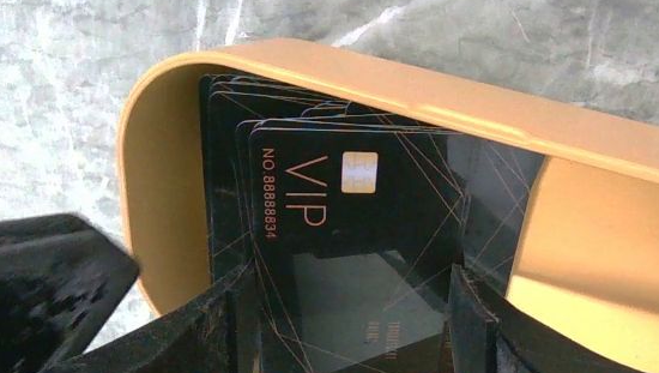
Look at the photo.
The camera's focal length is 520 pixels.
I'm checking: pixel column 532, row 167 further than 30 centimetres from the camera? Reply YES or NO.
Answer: NO
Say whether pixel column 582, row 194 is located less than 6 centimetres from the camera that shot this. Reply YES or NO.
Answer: NO
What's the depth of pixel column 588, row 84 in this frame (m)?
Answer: approx. 0.129 metres
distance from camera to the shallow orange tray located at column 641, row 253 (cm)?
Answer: approx. 13.3 centimetres
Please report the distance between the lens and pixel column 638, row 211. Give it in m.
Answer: approx. 0.130 metres
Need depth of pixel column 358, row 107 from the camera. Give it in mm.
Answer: approx. 125 millimetres
